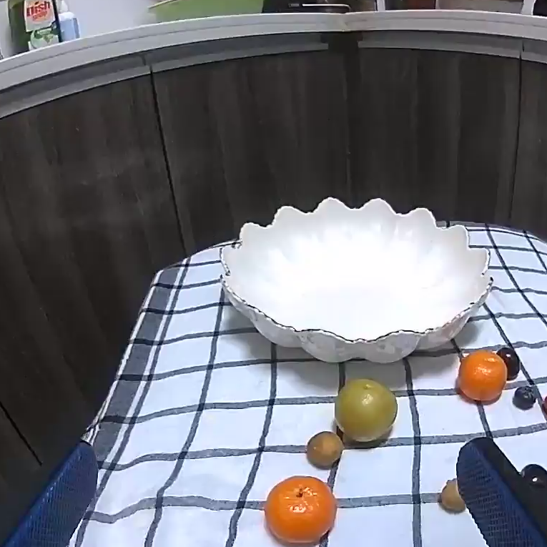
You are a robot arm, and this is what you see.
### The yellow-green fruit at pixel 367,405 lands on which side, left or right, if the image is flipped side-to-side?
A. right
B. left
B. left

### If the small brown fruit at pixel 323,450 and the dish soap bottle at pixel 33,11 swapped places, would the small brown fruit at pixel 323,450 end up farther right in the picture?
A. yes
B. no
B. no

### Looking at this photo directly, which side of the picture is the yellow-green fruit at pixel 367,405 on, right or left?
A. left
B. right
B. right

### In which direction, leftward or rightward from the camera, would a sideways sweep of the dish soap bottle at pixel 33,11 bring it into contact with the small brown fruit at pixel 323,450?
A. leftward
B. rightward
B. rightward

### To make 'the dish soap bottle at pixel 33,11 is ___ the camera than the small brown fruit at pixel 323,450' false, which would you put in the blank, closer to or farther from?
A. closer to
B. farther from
A. closer to

